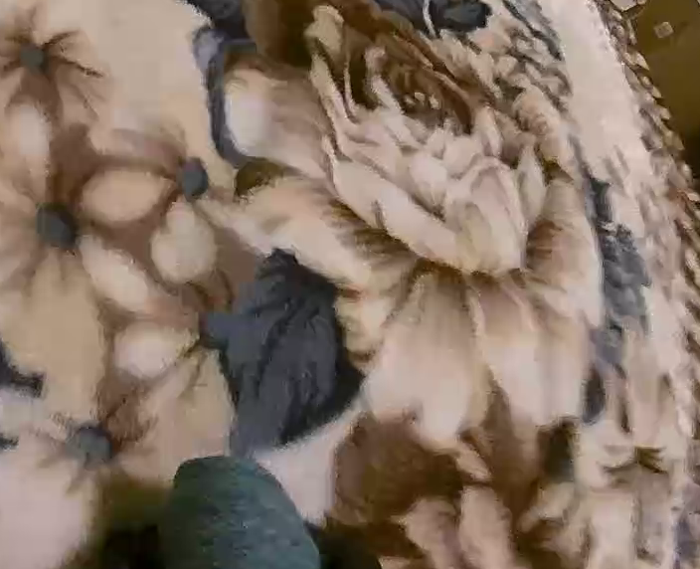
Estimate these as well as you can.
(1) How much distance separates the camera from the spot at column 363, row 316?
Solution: roughly 165 millimetres
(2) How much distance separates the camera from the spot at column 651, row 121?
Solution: roughly 498 millimetres
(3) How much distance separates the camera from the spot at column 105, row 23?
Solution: roughly 146 millimetres
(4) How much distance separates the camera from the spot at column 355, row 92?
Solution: roughly 204 millimetres
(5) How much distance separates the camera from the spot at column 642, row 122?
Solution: roughly 467 millimetres
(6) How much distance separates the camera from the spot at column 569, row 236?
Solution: roughly 267 millimetres
